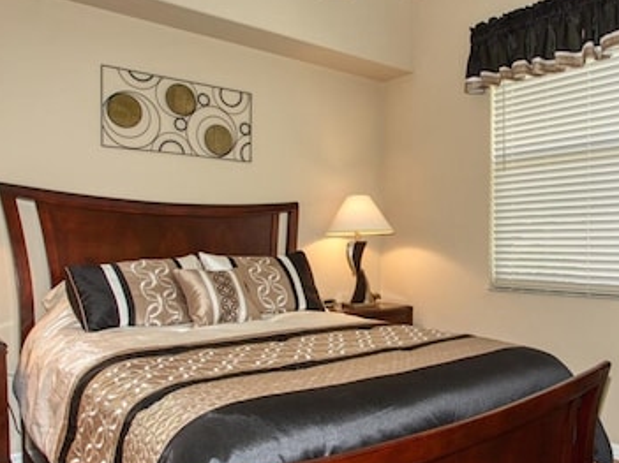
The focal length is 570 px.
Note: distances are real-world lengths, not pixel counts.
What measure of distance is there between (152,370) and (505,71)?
2680 mm

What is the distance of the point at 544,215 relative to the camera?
334cm

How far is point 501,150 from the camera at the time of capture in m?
3.60

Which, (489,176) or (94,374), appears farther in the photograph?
(489,176)

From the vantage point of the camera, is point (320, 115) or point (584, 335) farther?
point (320, 115)

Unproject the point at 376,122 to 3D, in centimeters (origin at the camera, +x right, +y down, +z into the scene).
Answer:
(55, -86, 454)

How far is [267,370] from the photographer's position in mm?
1905

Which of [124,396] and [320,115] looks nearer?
[124,396]

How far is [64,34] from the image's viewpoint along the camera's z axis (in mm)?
3324

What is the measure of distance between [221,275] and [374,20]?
218 cm

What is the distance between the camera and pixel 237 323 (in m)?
2.97

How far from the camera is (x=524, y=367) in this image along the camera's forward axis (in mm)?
2010

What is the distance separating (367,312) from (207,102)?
1.69 metres

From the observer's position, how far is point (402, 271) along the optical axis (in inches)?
171

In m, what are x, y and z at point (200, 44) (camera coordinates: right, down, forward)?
(-0.65, -1.15, 3.74)

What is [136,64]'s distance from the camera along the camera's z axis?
3519 mm

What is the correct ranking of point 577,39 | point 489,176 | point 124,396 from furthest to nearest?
point 489,176
point 577,39
point 124,396

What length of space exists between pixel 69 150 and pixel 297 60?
165 cm

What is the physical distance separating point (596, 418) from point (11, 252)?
9.58 feet

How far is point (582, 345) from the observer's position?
121 inches

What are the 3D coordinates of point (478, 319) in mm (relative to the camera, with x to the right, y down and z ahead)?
(1150, 598, 3719)

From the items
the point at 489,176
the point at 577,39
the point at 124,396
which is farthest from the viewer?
the point at 489,176

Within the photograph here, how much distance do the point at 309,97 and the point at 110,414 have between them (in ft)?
9.63
